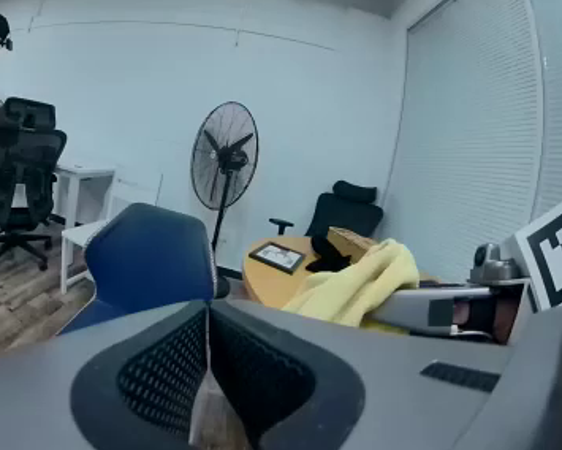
Operator: What's the z-distance of pixel (64, 57) from the camera?
Robot: Around 1.30 m.
Operator: In three-dimensional space, how far apart are pixel (315, 230) and pixel (19, 29)?
Robot: Around 3.84 m.
Operator: Range to pixel (325, 97)?
Robot: Around 1.83 m.
